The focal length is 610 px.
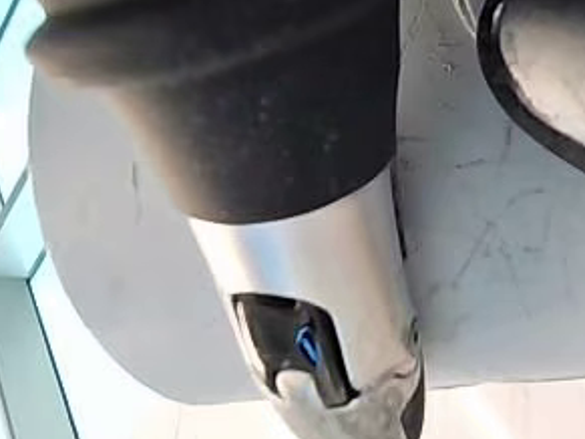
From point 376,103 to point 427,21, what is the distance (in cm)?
2.7

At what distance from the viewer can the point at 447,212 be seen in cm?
7.9

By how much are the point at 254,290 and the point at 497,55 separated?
0.124 feet

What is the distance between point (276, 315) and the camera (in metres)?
0.070

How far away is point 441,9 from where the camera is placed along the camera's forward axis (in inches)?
3.09

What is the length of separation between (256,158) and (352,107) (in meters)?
0.011

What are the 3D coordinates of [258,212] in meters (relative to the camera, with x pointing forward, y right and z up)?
(0.063, -0.003, 0.001)

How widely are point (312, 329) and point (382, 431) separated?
2.2 centimetres

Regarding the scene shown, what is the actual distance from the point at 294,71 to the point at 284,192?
0.50 inches

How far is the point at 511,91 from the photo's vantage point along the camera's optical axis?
2.51 inches

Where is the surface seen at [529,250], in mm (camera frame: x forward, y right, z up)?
(78, 32, -4)

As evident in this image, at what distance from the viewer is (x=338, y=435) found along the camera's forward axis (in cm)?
8.2

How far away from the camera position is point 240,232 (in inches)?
2.54

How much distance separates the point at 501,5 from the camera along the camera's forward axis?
0.064 m

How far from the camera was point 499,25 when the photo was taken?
0.209ft

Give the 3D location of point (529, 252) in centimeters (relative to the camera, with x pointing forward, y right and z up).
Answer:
(7.8, 3.2, -0.4)

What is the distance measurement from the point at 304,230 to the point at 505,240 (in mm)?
30

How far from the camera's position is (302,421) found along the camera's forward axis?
0.081 meters
